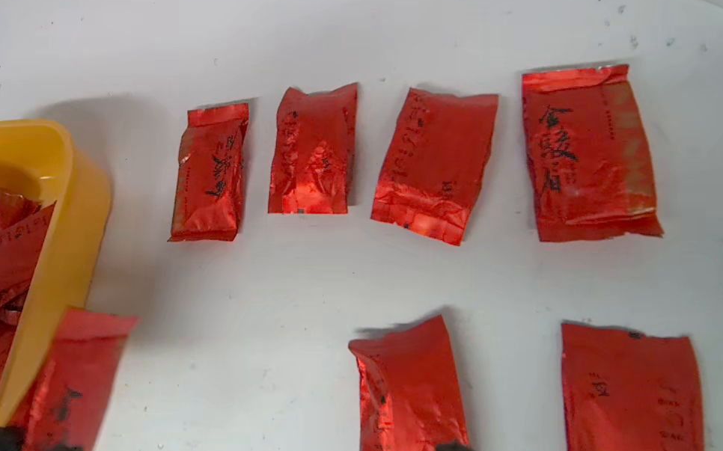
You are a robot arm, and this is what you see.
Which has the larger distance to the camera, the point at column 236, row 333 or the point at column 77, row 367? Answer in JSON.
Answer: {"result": "point at column 236, row 333"}
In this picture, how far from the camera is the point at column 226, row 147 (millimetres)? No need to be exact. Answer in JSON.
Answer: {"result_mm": 357}
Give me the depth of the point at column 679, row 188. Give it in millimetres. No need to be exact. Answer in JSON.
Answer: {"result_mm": 314}
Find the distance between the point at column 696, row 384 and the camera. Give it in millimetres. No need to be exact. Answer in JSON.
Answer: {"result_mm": 277}
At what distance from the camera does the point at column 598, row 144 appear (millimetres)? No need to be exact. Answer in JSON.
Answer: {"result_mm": 307}
